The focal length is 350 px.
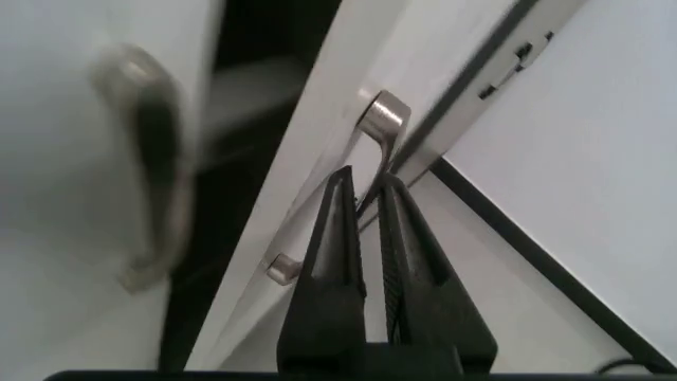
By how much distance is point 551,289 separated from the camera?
1.098m

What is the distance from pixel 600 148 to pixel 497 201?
0.302m

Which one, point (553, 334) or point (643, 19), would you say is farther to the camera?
point (553, 334)

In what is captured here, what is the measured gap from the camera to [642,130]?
77.2 centimetres

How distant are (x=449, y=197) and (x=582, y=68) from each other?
500mm

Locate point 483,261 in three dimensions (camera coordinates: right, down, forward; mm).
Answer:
(445, 203, 1039)

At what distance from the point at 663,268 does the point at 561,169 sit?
36.2cm

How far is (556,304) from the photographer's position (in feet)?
3.513

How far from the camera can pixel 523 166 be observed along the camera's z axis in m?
0.963

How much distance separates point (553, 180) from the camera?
935mm

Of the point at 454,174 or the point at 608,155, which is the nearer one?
the point at 608,155

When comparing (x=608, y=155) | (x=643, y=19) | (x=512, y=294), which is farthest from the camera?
(x=512, y=294)

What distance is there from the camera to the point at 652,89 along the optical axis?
2.388 ft

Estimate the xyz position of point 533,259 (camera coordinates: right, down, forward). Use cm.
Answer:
(62.3, 20.6, 108.3)

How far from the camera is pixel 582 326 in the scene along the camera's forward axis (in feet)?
3.437

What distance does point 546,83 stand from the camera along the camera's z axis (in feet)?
2.720

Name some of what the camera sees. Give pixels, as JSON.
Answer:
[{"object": "handle", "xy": [386, 111]}]

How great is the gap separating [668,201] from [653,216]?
0.163 ft
